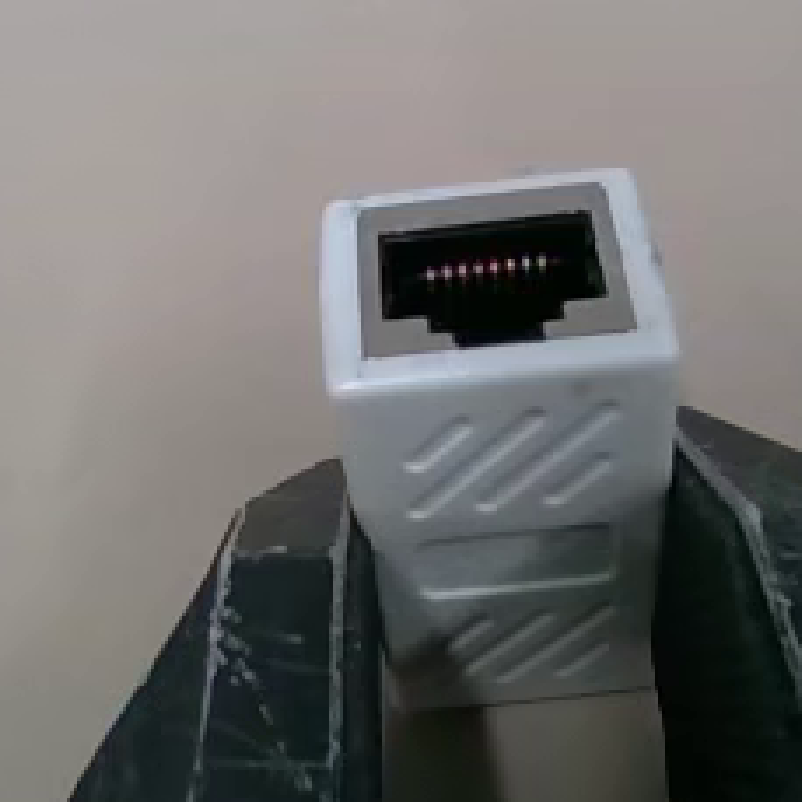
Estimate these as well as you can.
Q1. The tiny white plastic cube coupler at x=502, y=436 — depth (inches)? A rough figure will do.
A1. 3 in

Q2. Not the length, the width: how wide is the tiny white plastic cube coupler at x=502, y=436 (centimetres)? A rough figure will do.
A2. 2 cm

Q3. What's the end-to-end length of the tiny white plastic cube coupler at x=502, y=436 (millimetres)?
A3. 36 mm

